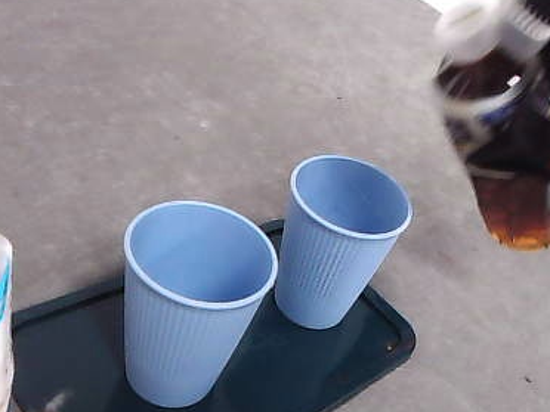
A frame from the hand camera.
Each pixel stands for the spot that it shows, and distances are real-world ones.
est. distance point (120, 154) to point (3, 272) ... 36.2cm
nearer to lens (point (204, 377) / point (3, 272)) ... point (3, 272)
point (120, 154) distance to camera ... 59.9cm
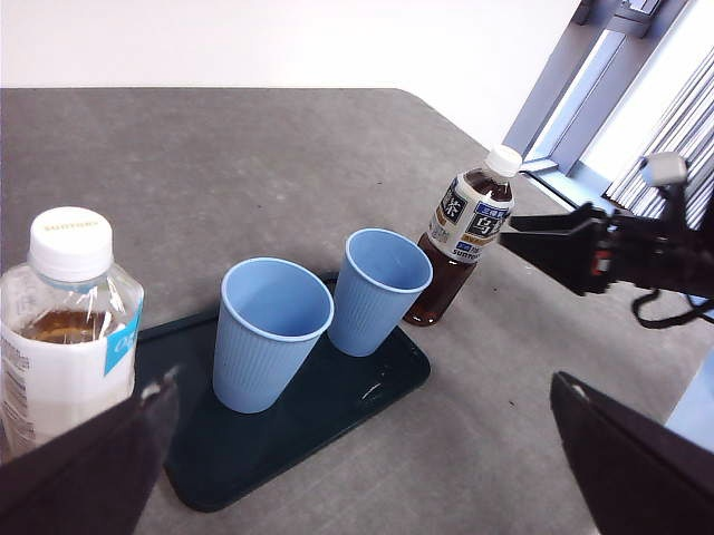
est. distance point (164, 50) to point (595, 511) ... 80.7cm
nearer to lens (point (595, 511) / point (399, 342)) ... point (595, 511)
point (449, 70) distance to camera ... 122.2cm
